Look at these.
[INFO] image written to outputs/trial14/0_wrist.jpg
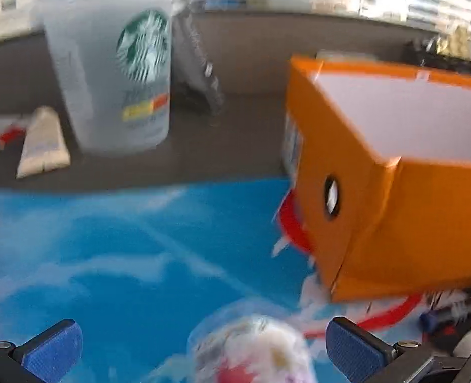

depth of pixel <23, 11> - 44.3 cm
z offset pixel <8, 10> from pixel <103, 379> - 26.4 cm
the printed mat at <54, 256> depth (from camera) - 25.2 cm
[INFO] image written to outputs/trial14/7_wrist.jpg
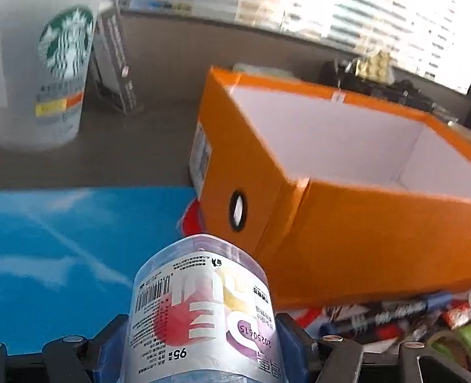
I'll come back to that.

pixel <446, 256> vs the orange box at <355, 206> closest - the orange box at <355, 206>
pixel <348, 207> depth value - 20.4 cm
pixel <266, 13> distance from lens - 51.1 cm
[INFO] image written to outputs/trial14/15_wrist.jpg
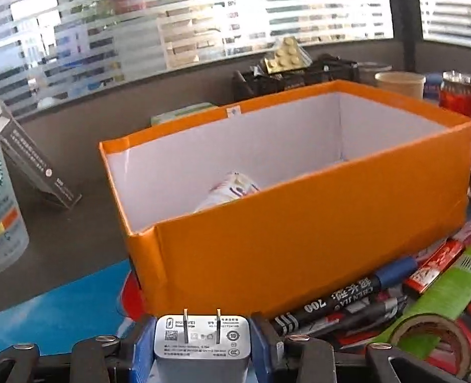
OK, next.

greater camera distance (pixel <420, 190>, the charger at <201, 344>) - pixel <420, 190>
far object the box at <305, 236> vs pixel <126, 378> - the box at <305, 236>
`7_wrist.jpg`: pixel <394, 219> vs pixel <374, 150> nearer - pixel <394, 219>
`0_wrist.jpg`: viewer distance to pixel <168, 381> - 17.7 cm
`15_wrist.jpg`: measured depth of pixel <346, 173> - 21.7 cm
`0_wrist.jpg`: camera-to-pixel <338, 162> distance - 21.6 cm
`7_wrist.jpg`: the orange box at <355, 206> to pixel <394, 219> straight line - 3.4 cm
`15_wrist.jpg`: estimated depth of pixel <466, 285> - 22.6 cm
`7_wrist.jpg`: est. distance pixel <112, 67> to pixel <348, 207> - 33.1 cm
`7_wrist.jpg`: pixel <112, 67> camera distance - 41.1 cm
